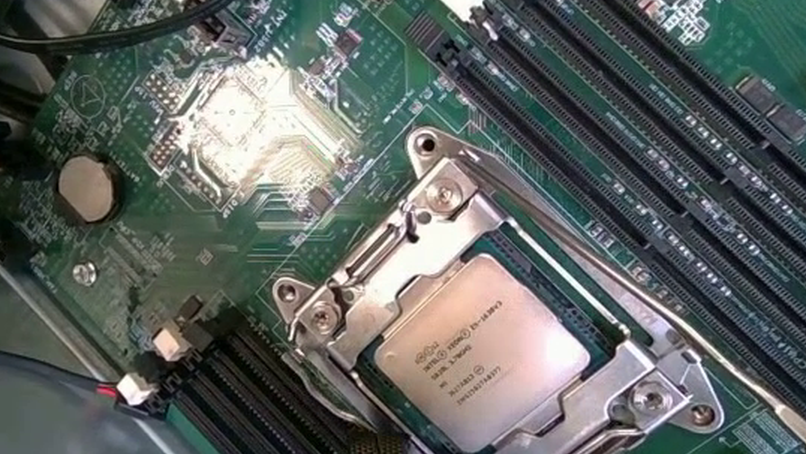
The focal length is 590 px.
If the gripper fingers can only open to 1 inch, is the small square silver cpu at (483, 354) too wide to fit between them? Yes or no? Yes
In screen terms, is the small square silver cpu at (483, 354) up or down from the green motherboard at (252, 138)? Down
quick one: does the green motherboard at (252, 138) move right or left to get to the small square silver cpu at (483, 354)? Right
